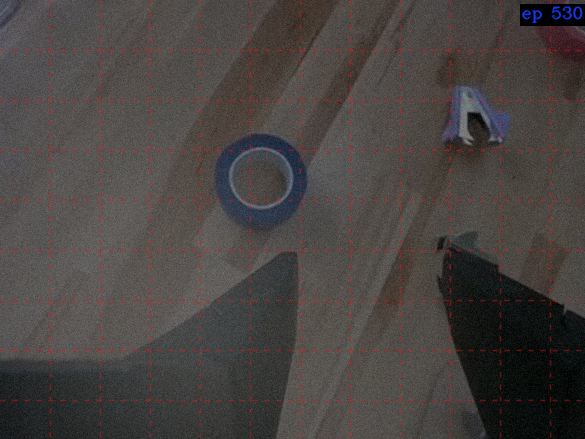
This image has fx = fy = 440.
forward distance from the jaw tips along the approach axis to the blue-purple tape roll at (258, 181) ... 20.0 cm
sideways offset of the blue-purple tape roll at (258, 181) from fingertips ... Left: 6.2 cm
